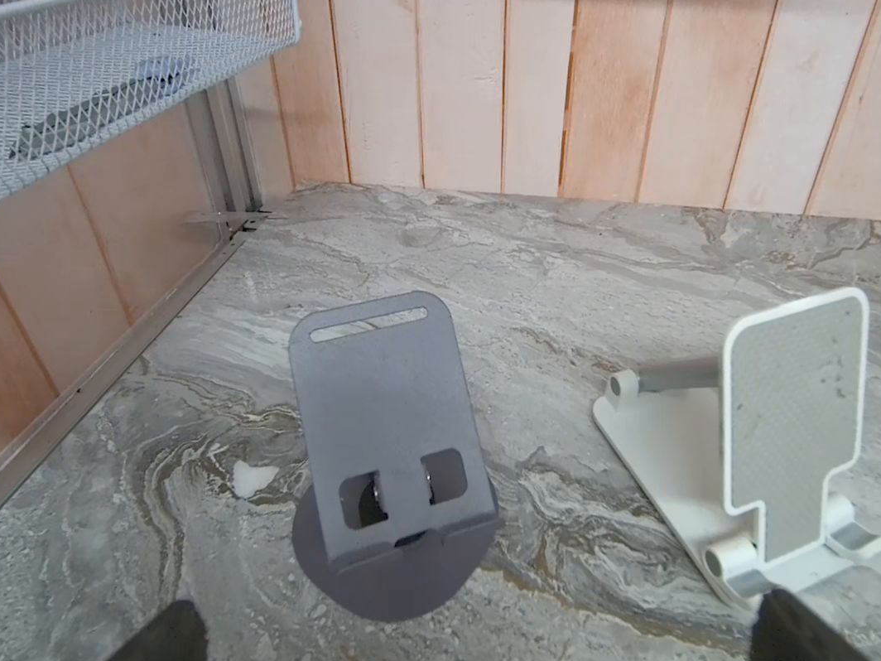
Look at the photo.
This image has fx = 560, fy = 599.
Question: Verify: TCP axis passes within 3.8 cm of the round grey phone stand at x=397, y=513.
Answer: no

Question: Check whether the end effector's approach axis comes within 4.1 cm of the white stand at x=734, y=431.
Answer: no

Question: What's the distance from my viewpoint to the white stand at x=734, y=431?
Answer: approx. 19 cm

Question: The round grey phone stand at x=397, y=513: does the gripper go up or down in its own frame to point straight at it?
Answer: down

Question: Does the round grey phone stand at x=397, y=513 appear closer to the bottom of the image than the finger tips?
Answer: no

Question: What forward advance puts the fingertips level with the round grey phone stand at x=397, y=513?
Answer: approx. 8 cm

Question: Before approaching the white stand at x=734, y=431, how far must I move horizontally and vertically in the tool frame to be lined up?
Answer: right: 9 cm, down: 3 cm

